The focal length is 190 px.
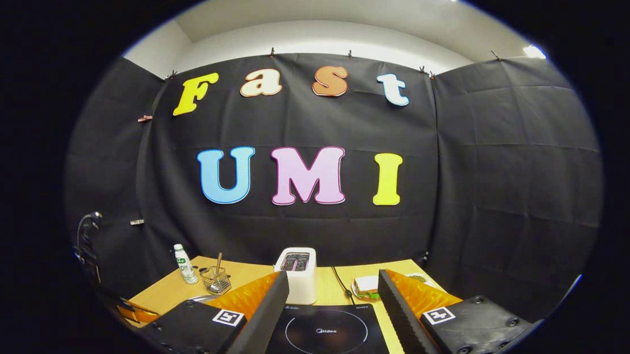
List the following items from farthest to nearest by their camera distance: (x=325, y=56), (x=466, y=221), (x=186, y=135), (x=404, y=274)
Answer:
(x=325, y=56), (x=186, y=135), (x=466, y=221), (x=404, y=274)

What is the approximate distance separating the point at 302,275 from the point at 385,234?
2.039 feet

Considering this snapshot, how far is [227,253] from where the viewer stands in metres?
0.852

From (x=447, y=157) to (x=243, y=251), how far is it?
4.387ft

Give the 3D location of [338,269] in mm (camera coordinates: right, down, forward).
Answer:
(100, 470, 719)

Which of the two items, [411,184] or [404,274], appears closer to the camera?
[404,274]

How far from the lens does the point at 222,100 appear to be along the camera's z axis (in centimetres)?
87.1

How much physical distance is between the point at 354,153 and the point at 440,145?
23.27 inches

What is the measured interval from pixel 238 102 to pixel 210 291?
1039 millimetres

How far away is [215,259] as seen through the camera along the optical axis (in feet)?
2.691

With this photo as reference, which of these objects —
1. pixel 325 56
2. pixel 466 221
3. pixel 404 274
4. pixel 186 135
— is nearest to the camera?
pixel 404 274

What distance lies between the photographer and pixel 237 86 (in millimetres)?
885

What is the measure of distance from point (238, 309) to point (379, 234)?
0.968 meters

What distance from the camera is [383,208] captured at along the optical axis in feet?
3.004

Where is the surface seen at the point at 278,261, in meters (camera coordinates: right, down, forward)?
(-0.133, 0.320, 0.550)

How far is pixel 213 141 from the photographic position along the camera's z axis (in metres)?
0.868

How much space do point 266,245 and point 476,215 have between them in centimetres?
114.8

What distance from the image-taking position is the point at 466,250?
2.167 feet

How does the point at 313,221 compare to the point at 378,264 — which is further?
the point at 313,221

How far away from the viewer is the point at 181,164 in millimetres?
814

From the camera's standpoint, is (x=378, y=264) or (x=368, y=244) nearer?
(x=378, y=264)

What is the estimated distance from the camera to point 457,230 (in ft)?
2.465

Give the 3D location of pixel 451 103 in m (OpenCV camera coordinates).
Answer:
(0.856, -0.572, 0.841)
